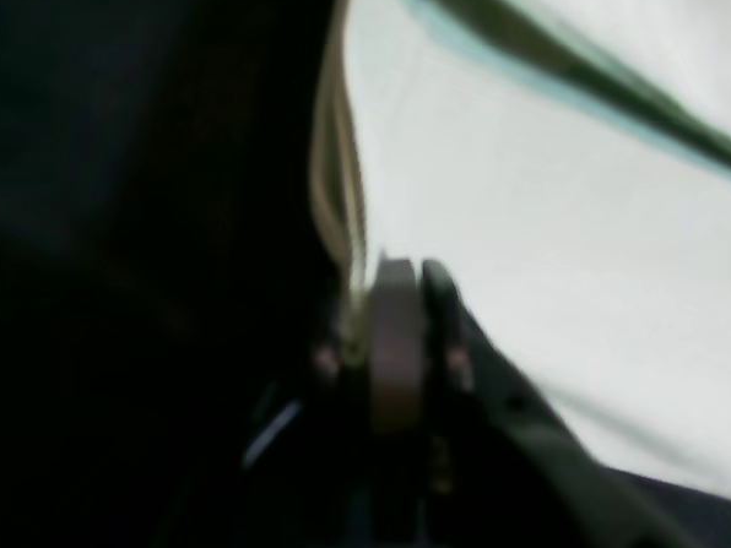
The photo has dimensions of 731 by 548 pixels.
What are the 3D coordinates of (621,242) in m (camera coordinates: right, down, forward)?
(0.056, -0.007, 0.147)

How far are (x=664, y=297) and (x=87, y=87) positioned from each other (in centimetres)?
12.5

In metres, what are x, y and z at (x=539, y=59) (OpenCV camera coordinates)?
(0.035, -0.043, 0.139)

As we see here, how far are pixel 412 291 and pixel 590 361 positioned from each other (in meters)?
0.058

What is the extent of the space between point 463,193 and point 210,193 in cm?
5.1

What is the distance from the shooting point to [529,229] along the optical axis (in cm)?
14.3

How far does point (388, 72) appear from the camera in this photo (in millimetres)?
135

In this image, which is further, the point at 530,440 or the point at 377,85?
the point at 377,85

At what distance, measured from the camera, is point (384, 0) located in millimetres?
132

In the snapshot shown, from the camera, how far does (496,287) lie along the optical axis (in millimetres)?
141

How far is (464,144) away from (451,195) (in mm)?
11

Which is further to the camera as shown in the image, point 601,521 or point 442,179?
point 442,179

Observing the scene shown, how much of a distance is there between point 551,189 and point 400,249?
35mm

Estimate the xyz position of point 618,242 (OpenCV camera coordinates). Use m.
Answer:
(0.056, -0.007, 0.147)

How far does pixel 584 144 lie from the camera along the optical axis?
0.472ft

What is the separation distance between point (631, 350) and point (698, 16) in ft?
0.234

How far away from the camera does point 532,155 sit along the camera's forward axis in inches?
5.62

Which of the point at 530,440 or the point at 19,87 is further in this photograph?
the point at 19,87

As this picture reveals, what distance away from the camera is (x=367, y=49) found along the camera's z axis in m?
0.133

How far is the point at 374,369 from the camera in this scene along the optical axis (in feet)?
0.310

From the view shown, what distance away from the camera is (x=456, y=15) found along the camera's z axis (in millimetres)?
135
